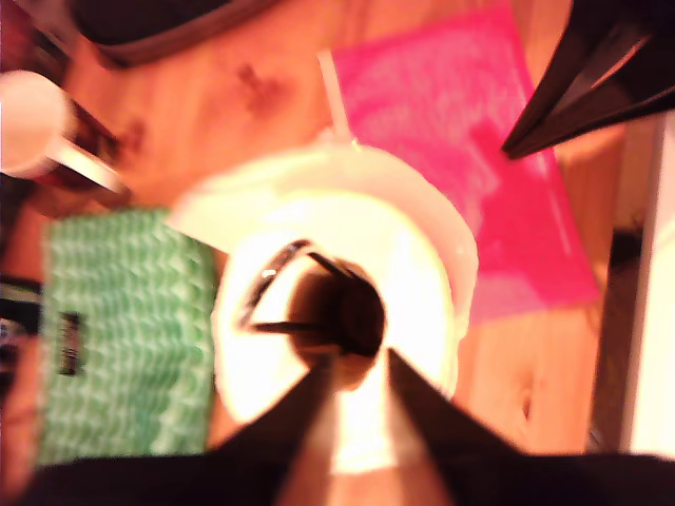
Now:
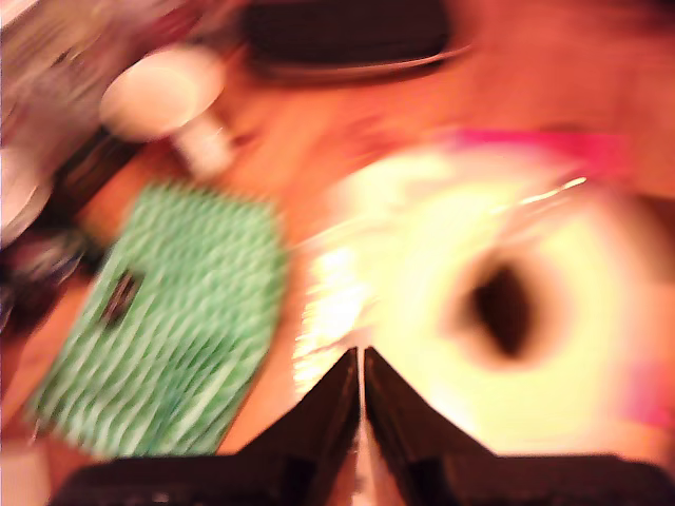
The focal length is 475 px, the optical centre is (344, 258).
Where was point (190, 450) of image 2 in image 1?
hidden
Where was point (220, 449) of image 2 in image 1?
[209, 443]
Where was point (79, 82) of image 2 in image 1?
out of view
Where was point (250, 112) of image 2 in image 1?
[122, 104]
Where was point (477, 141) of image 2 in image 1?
[361, 58]
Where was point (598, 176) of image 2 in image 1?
[493, 56]
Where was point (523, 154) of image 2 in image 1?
[411, 57]
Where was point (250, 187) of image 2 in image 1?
[150, 186]
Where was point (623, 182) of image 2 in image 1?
[521, 54]
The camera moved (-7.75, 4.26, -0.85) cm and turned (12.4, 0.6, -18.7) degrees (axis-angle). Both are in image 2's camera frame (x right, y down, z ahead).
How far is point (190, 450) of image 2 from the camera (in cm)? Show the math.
In image 1: hidden, so can't triangulate
Depth by eye ~ 32.6 cm
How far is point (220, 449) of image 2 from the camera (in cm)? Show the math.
In image 1: (209, 443)
Lens distortion: small
With the camera's turn undone = (209, 443) rotated by (-12.4, -0.6, 18.7) degrees = (113, 510)
Shift in x = 113 - 220 = -107 px
Pixels from centre = 113 - 344 = -231 px
Depth = (focal length * move right - pixels from centre * move ahead) / shift = (475 * (-7.75) - (-231) * (-0.85)) / (-107) = (-3681.25 - 196.35) / (-107) = -3877.6 / (-107) = 36.2 cm
